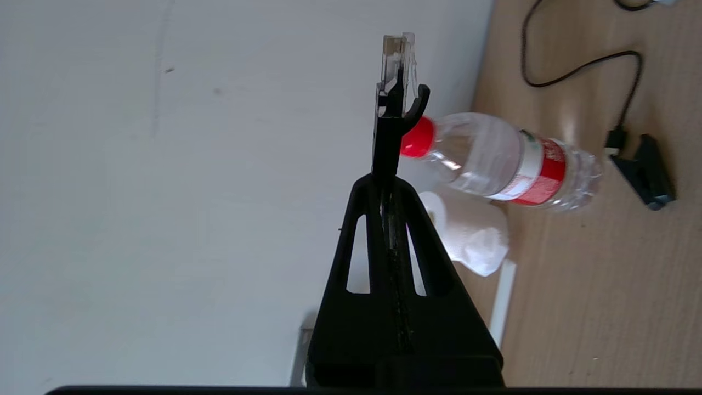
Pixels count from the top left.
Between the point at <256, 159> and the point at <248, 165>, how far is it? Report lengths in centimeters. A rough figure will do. 1
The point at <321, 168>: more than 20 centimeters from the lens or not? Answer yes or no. Yes.
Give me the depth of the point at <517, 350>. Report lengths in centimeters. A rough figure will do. 38
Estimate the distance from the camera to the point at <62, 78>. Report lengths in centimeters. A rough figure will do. 34
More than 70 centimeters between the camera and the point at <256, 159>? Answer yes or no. No.
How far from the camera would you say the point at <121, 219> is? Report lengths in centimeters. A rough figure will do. 36
